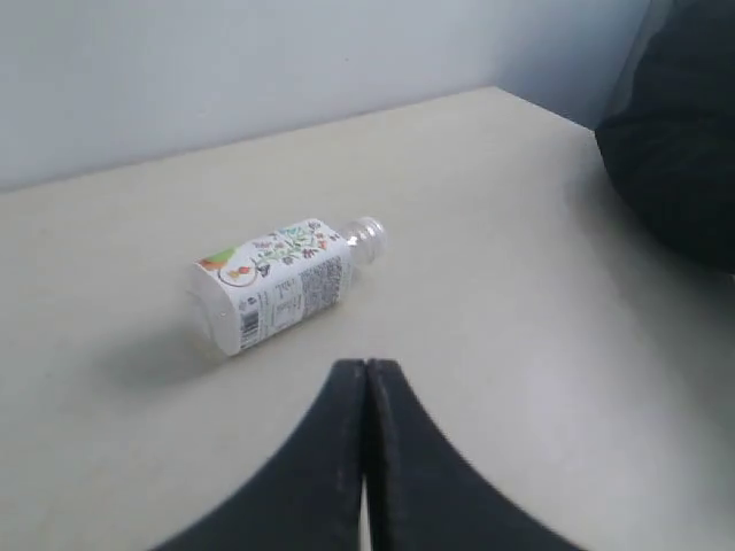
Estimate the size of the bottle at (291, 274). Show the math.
Real size ≈ 17.1 cm
Edge pixels: (191, 319), (385, 233)
Size in the image = √((385 - 191)² + (319 - 233)²) = 212 px
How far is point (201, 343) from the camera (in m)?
0.418
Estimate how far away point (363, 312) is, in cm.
46.5
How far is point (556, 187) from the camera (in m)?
0.697
